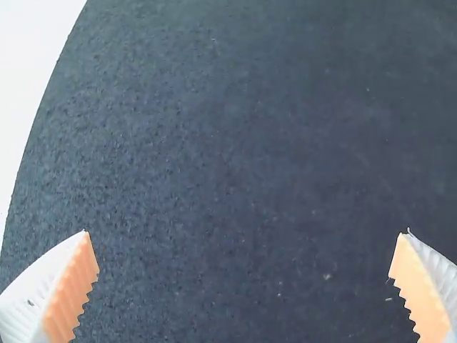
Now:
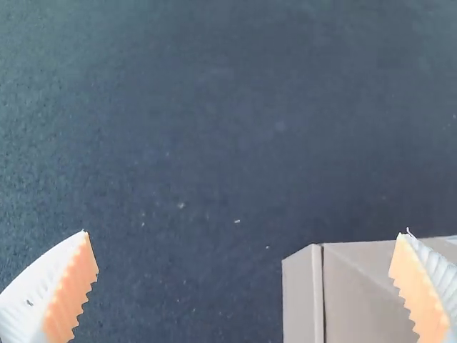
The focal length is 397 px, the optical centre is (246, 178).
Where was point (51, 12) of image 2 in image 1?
[162, 19]
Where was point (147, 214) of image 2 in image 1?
[285, 282]
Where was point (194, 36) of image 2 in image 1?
[343, 65]
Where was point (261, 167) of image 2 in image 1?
[419, 233]
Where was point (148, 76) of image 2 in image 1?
[291, 110]
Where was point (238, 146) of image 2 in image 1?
[395, 206]
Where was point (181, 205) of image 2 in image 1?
[327, 276]
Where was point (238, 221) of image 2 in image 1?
[389, 296]
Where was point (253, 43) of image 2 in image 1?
[408, 79]
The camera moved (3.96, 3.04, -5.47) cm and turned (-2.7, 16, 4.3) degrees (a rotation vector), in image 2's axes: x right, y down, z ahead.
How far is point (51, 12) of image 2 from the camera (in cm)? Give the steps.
Match in image 1: (162, 19)
Lens distortion: too large to triangulate
Depth ≈ 37.7 cm
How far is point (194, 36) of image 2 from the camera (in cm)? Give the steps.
Match in image 1: (343, 65)
Lens distortion: too large to triangulate
Depth ≈ 38.7 cm
